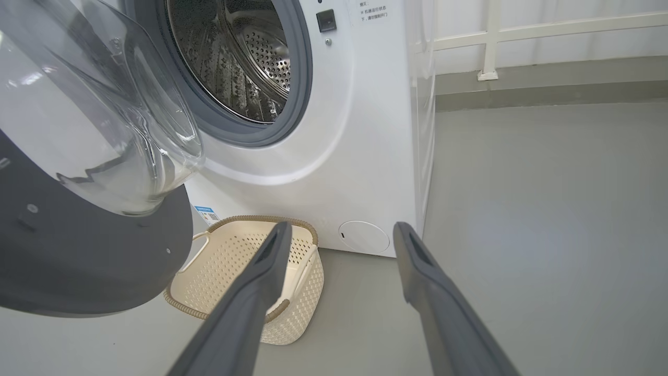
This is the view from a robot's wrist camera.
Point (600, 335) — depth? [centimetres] 35.1
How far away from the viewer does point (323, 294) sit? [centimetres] 52.4
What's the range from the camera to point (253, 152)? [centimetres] 49.2
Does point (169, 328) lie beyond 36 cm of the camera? Yes
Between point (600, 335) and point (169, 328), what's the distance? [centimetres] 79.2
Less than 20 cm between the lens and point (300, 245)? No
